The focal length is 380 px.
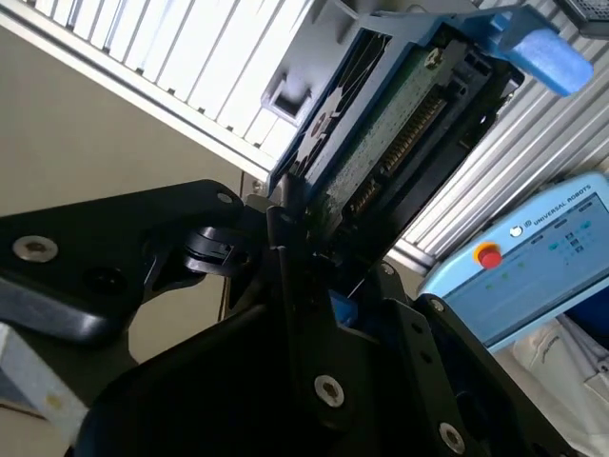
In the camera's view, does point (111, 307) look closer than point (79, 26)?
Yes

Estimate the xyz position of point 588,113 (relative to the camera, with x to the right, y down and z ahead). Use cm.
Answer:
(36.2, -15.1, 47.6)

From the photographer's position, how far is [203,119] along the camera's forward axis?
46.9cm

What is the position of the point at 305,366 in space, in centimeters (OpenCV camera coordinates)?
(0.0, 2.4, 6.6)

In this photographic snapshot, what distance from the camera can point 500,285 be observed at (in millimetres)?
575

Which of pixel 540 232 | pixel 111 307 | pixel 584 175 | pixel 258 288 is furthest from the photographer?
pixel 540 232

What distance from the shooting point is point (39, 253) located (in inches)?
2.51

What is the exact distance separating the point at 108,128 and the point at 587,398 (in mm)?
1026

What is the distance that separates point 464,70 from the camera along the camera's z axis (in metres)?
0.094

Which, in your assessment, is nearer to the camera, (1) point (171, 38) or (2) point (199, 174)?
(1) point (171, 38)

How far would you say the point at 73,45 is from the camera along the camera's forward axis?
1.388 feet

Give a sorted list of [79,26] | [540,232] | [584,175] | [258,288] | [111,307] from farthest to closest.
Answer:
[540,232], [584,175], [79,26], [258,288], [111,307]

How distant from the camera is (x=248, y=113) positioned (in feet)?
1.533

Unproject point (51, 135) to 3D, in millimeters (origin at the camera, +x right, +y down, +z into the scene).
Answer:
(-325, -123, 476)

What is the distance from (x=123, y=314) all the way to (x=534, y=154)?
569 mm

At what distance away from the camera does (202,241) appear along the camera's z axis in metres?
0.098

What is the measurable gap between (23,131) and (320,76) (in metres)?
0.382

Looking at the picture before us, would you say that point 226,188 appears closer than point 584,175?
Yes

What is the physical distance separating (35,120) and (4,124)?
0.040 meters

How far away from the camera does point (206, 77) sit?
1.456ft

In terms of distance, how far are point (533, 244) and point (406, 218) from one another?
52.5 cm

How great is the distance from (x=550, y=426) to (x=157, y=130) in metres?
0.493

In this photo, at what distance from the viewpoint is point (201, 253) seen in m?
0.099
